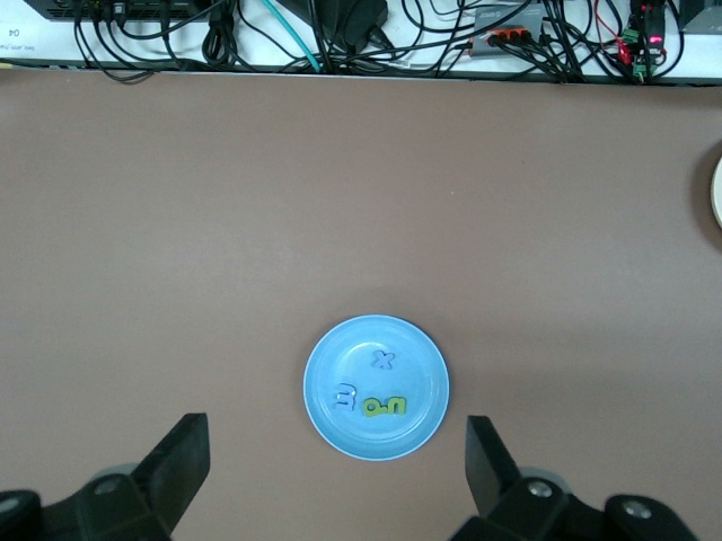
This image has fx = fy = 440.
Input: Determine the distance from the surface at x=460, y=514 to the blue plate seen at x=411, y=339. Give it in mm.
Output: 257
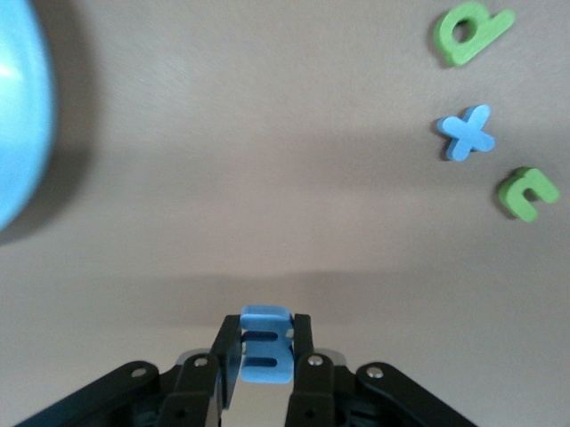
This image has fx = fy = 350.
Input: Determine the distance from the blue letter seen at x=265, y=350 to the surface at x=36, y=361. Give it in mm.
Output: 189
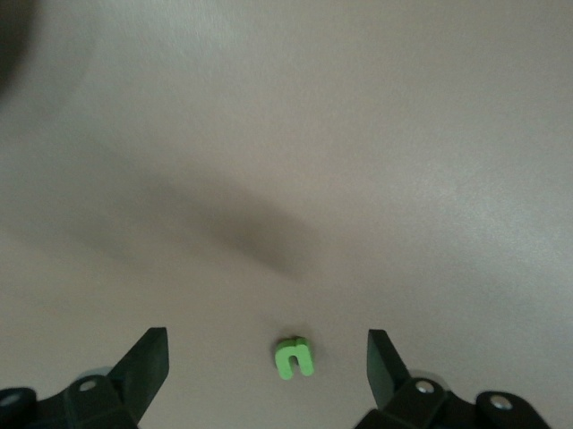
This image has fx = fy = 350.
Input: Determine the distance from the letter seen at x=292, y=353 to the surface at x=175, y=374. Give it in mm.
Output: 86
